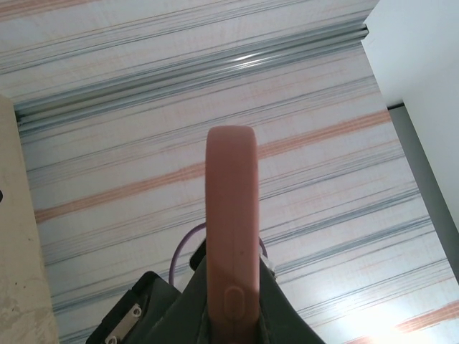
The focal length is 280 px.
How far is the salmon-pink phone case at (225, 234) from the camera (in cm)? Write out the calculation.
Real span ≈ 1.3 cm
Endpoints: (206, 235), (258, 234)
Apparent span = √((258 - 206)² + (235 - 234)²) = 52 px
Distance = focal length × real span / apparent span = 280 × 1.3 / 52 = 7.0 cm
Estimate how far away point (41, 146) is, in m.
0.708
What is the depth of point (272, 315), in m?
0.063
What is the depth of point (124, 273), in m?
0.672
